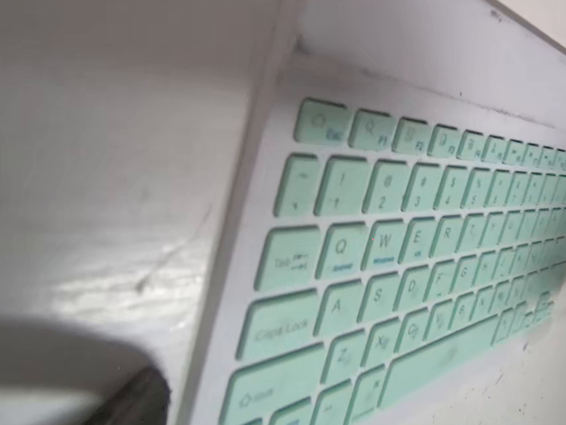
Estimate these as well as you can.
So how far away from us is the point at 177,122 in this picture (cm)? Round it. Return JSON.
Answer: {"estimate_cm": 9}
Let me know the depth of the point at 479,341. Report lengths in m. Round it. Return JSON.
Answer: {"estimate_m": 0.21}
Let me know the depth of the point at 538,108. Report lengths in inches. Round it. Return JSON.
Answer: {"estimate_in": 6}
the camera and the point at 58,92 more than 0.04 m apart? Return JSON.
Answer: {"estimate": true}
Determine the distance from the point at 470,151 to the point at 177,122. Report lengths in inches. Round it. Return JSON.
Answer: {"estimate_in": 4}
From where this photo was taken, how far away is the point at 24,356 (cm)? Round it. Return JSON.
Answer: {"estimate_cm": 9}
